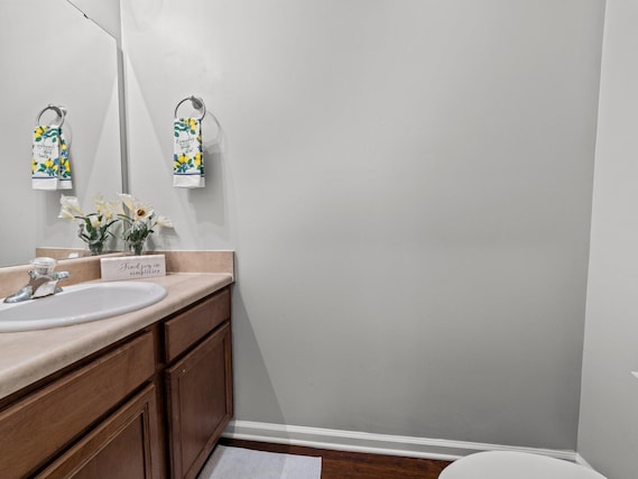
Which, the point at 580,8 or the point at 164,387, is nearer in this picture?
the point at 164,387

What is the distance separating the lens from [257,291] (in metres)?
1.55

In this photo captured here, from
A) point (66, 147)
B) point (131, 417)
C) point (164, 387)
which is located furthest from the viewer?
point (66, 147)

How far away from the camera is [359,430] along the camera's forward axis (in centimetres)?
153

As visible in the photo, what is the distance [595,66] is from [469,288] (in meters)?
1.04

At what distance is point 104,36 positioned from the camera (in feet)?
4.84

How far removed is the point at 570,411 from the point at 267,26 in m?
2.18

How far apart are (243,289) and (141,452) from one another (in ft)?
2.50

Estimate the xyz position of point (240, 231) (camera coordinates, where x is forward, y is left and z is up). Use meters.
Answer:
(1.54, 0.38, 0.04)

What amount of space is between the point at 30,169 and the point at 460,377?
1919mm

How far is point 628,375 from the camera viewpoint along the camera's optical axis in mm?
1170

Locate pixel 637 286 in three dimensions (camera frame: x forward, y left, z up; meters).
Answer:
(1.13, -1.11, -0.16)

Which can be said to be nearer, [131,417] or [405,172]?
[131,417]

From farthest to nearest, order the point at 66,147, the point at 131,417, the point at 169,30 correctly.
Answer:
the point at 169,30 > the point at 66,147 > the point at 131,417

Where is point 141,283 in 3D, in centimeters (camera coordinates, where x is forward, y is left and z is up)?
(128, 72, -18)

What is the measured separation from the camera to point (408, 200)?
1.43 m

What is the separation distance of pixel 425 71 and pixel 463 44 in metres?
0.18

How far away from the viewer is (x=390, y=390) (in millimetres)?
1495

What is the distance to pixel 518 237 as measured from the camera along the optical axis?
139 centimetres

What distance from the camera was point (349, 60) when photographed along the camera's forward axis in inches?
55.9

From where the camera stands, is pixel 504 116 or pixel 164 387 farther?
pixel 504 116

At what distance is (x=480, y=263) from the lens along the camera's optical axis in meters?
1.41

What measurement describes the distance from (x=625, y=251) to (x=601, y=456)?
823mm
